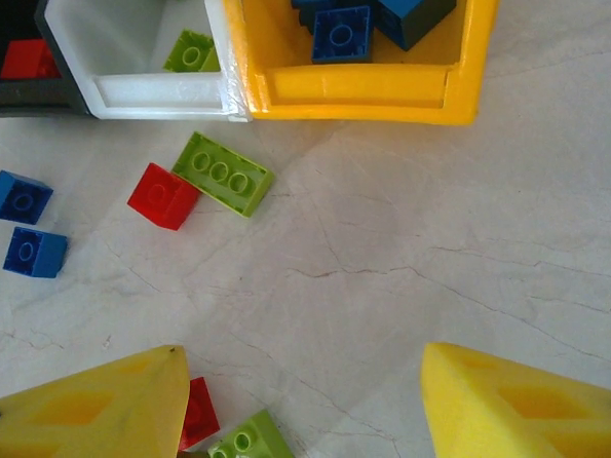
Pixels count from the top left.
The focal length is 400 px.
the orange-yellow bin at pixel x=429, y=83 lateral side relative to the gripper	Right.
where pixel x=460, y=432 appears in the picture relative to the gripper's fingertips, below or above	Below.
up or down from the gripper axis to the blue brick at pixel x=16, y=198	Down.
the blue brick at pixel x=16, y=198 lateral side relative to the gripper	Left.
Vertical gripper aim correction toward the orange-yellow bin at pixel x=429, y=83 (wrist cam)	Up.
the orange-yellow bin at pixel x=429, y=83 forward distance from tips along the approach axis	13 cm.
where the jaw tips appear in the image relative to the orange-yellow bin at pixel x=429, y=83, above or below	Below.
